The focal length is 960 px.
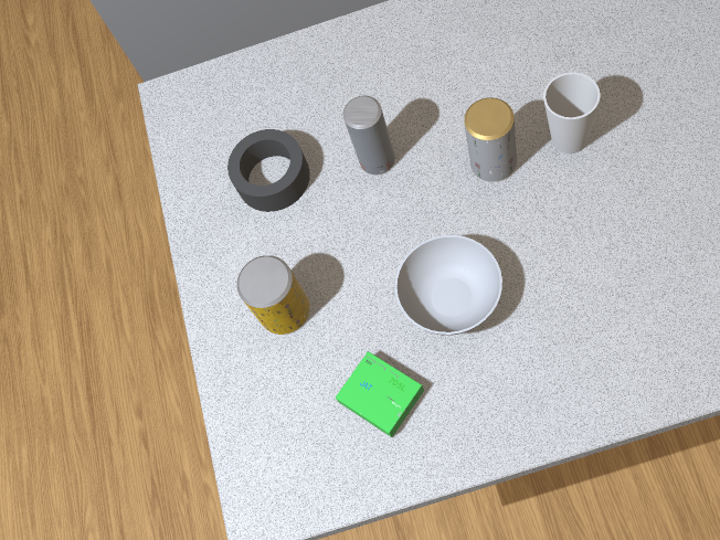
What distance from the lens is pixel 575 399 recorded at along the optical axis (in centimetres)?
122.3

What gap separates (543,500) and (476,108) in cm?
104.3

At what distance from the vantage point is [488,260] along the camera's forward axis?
50.29 inches

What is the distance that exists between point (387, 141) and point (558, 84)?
246 millimetres

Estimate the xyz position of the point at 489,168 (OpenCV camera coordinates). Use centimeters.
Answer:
(17.9, -14.0, 132.9)

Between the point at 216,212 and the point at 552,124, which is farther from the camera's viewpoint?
the point at 216,212

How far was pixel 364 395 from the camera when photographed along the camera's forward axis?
1248 mm

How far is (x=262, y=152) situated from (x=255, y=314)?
0.935 feet

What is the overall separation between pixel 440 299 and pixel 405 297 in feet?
0.165

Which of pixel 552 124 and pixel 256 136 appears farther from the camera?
pixel 256 136

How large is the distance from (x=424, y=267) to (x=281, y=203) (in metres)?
0.238

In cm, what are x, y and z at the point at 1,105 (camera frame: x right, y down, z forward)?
(-100.4, -46.1, 270.8)

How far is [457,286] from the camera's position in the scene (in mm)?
1309

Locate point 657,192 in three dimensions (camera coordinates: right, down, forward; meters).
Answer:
(0.408, -0.106, 1.316)

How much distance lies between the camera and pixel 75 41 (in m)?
2.754

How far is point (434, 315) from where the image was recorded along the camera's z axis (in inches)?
51.08

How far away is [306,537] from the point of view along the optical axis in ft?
3.989

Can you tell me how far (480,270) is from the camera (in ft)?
4.254

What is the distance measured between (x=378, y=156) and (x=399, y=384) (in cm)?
32.9

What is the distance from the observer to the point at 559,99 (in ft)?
4.363
